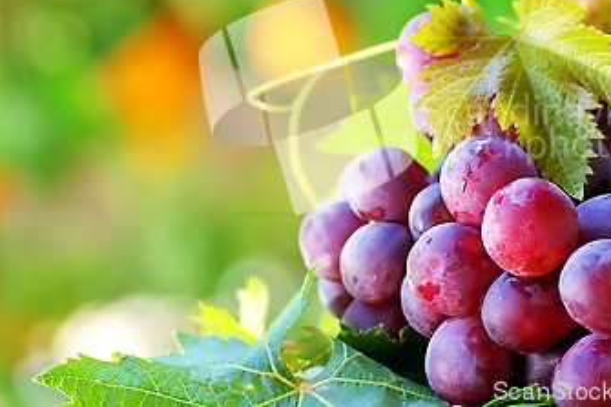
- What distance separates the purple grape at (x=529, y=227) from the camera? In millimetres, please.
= 408
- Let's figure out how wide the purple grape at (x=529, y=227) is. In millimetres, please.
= 21
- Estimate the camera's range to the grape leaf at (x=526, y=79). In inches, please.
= 17.4
